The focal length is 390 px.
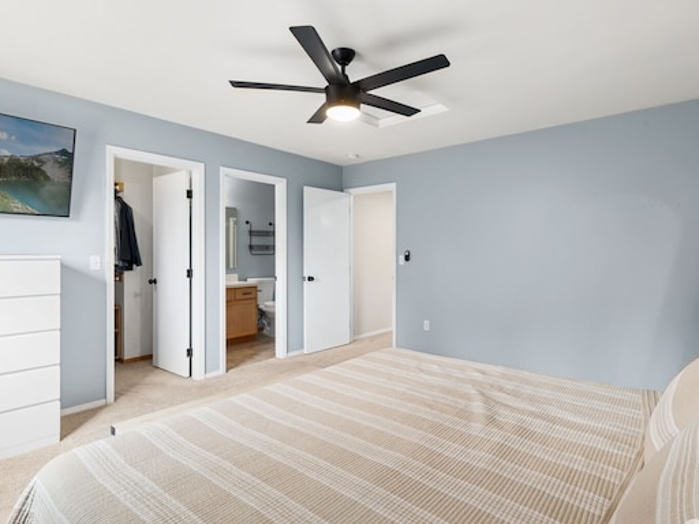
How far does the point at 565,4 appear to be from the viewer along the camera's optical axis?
1.81m

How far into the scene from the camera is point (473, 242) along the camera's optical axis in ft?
13.4

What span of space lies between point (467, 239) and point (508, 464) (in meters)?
3.19

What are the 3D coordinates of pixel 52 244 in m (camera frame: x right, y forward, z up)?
(-2.19, 3.00, 0.13)

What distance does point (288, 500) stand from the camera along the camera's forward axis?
1024mm

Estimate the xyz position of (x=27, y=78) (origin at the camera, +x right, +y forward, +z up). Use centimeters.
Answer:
(-218, 277, 125)

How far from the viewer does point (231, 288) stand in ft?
16.7

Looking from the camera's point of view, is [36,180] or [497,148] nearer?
[36,180]

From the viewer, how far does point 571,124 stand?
11.3 feet

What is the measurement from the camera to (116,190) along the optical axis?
14.2 ft

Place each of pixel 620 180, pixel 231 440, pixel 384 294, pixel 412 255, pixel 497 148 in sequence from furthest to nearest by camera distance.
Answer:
1. pixel 384 294
2. pixel 412 255
3. pixel 497 148
4. pixel 620 180
5. pixel 231 440

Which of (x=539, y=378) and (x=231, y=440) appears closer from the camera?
(x=231, y=440)

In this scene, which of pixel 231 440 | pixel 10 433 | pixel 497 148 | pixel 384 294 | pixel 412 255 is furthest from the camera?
pixel 384 294

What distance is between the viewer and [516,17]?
1.91 m

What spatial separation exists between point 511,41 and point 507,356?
2870 millimetres

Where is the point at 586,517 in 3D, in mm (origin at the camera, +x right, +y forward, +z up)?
(566, 901, -610)

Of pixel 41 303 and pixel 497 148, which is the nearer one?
pixel 41 303

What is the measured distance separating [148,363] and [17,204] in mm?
2318

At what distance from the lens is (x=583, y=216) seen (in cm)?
338

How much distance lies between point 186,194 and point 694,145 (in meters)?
4.42

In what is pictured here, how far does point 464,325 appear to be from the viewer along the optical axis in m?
4.16

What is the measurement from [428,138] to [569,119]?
1.30 m

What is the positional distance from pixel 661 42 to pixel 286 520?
2.91 metres
